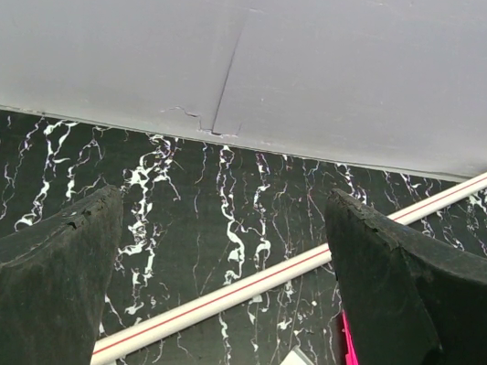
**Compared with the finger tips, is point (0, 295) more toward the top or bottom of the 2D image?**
bottom

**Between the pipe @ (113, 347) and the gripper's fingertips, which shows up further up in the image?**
the gripper's fingertips

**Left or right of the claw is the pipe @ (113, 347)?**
left

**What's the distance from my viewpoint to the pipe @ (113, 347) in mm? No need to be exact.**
419 millimeters

